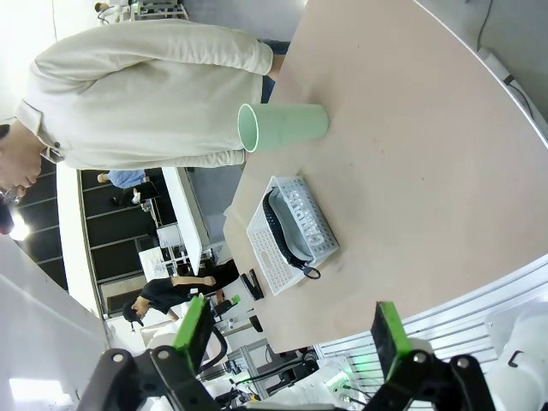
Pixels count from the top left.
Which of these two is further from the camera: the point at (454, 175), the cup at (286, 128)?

the cup at (286, 128)

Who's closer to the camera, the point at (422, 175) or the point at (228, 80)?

the point at (422, 175)

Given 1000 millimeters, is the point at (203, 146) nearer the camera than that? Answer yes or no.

yes

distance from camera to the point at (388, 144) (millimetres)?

~447 millimeters

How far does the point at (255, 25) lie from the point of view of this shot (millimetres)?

~2433 millimeters

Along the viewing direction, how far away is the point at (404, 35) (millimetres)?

~360 millimeters

